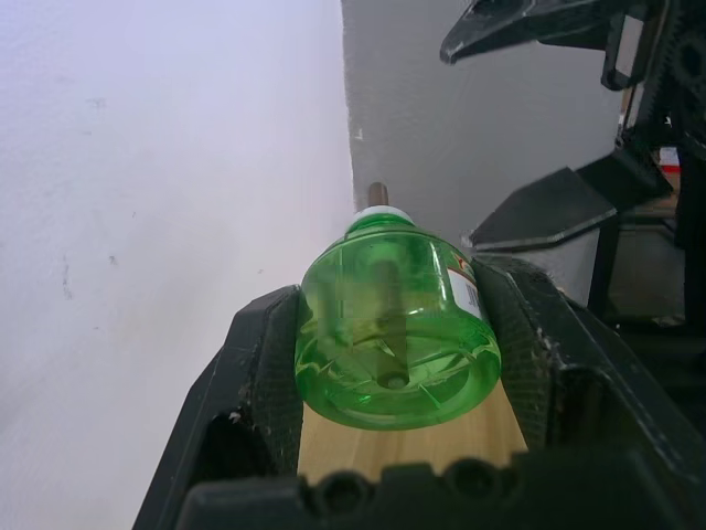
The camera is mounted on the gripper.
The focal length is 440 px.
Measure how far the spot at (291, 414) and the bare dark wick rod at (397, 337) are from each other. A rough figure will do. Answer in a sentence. The real-world distance between the spot at (291, 414) and the bare dark wick rod at (397, 337) is approximately 3 cm.
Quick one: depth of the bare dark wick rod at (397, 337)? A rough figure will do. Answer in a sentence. The picture puts the bare dark wick rod at (397, 337) at a depth of 8 cm.
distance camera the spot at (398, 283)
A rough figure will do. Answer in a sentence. The spot at (398, 283) has a depth from the camera of 9 cm.
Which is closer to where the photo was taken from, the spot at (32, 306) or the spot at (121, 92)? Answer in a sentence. In this photo, of the spot at (32, 306) and the spot at (121, 92), the one closer to the camera is the spot at (32, 306).
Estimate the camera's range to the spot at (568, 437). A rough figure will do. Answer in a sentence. Along the camera's viewing axis, the spot at (568, 437) is 7 cm out.
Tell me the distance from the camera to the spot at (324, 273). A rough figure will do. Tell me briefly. The spot at (324, 273) is at a depth of 10 cm.
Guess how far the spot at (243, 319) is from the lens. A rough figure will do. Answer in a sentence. From where the picture was taken, the spot at (243, 319) is about 8 cm away.
